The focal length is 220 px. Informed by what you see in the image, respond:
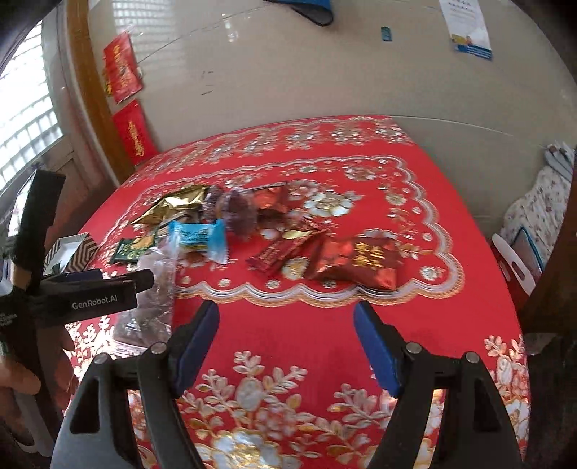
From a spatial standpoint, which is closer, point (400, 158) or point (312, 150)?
point (400, 158)

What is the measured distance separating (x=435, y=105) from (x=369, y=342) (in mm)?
733

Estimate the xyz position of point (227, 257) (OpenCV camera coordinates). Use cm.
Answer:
(-6.5, 1.5, 23.7)

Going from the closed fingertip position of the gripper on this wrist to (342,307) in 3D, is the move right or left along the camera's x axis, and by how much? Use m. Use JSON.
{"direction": "right", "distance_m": 0.045}

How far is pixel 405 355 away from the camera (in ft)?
0.226

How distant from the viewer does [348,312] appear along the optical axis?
0.554 feet

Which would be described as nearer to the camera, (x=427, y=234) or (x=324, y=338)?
(x=324, y=338)

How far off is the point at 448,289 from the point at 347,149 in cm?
31.3

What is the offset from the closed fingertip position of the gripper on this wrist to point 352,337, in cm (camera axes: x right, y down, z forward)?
(4.9, 3.5, 2.4)

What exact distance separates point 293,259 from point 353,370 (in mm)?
121

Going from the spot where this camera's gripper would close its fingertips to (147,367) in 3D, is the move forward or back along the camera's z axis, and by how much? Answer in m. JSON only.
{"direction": "back", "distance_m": 0.070}

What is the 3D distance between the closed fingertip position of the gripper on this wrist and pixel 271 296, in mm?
68

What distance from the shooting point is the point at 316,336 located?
0.161 m

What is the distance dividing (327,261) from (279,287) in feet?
0.163

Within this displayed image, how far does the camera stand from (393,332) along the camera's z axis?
8.3cm

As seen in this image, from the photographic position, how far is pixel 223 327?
0.593 ft

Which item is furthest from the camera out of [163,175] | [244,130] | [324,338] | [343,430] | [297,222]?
[244,130]

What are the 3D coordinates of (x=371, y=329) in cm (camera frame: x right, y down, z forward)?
(3.9, 3.9, 9.0)

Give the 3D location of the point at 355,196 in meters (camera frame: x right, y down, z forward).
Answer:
(0.089, -0.061, 0.272)

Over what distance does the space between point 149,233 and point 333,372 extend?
32.9cm

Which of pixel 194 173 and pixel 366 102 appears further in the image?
pixel 366 102

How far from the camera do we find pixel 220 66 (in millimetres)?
492

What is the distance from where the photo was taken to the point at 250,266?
222 millimetres

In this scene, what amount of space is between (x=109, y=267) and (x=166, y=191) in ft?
0.686

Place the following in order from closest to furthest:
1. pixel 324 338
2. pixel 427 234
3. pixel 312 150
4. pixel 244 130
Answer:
pixel 324 338 → pixel 427 234 → pixel 312 150 → pixel 244 130

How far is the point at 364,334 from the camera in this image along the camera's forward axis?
0.099 m

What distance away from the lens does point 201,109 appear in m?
0.598
